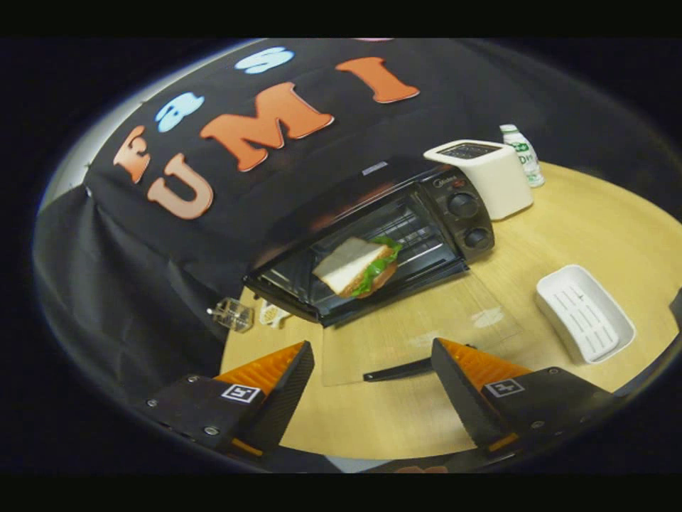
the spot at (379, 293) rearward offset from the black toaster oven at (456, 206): 11 centimetres
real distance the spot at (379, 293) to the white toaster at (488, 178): 29 centimetres
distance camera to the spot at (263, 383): 9 centimetres
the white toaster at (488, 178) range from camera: 31 centimetres
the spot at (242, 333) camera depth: 65 centimetres
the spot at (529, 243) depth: 28 centimetres
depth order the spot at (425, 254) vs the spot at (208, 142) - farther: the spot at (208, 142)
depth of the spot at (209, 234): 81 centimetres
